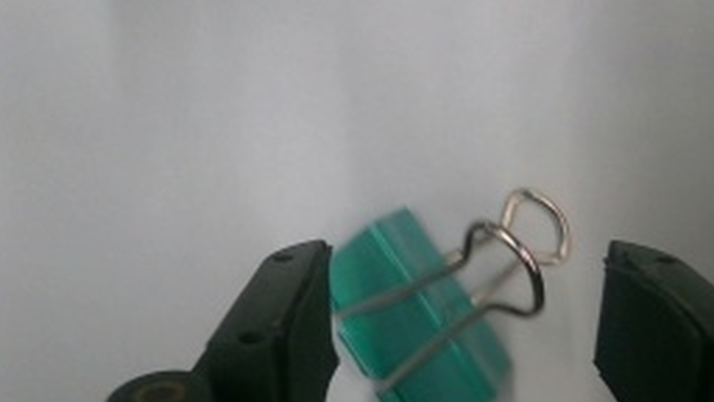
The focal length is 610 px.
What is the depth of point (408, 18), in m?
0.136
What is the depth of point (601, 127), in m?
0.136
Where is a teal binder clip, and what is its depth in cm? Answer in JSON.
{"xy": [419, 339], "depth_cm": 12.4}
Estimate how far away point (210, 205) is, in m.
0.138
